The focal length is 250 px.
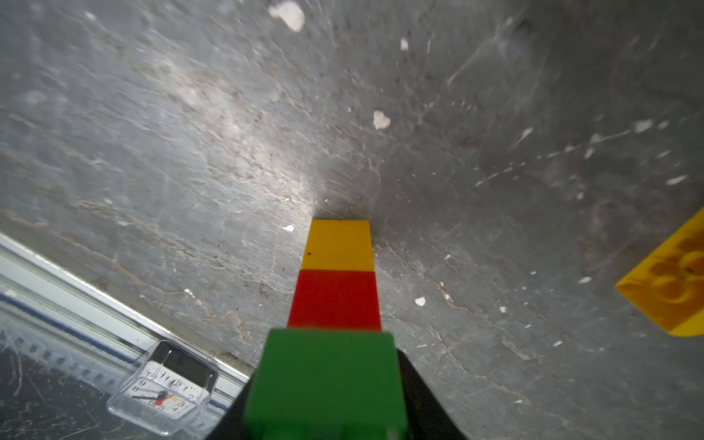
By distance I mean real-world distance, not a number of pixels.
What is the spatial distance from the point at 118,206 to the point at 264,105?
104mm

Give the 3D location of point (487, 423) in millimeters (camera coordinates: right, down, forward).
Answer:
(147, 187, 243)

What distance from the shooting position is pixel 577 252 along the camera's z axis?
5.51 inches

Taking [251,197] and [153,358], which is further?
[153,358]

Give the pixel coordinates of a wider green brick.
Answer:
(327, 376)

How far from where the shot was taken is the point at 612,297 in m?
0.155

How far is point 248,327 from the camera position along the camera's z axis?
0.186m

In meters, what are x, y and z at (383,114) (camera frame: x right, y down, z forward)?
(0.020, -0.044, 0.109)

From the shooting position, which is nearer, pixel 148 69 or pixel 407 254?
pixel 148 69

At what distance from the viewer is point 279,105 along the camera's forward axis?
0.109 metres

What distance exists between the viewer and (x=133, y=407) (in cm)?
19.4

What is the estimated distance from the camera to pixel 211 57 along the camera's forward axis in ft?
0.332

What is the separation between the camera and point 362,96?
4.16 inches

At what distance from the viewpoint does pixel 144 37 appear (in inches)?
3.89

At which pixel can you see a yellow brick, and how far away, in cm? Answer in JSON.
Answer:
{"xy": [338, 246], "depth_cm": 11.7}

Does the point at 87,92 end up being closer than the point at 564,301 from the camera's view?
Yes

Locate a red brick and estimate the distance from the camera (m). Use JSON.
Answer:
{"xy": [334, 301], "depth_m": 0.093}

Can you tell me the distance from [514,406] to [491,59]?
272 mm

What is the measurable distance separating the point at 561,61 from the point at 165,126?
0.559ft

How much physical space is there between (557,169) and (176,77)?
178 millimetres
